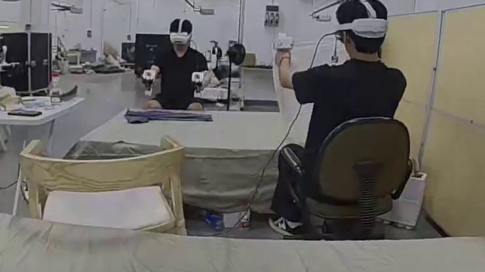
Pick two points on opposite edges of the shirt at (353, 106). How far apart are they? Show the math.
True span: about 41.1 cm
Opposite edges: (311, 115), (402, 97)
Span in pixels = sqrt((402 - 311)^2 + (115 - 97)^2) = 93 px
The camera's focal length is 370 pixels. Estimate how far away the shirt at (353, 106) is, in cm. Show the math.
Depth = focal length * true span / span in pixels = 370 * 41.1 / 93 = 163.5 cm
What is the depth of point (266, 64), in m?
6.468
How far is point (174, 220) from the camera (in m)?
1.262
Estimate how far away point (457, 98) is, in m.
1.969
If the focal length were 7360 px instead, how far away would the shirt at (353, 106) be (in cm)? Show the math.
Depth = focal length * true span / span in pixels = 7360 * 41.1 / 93 = 3252.6 cm
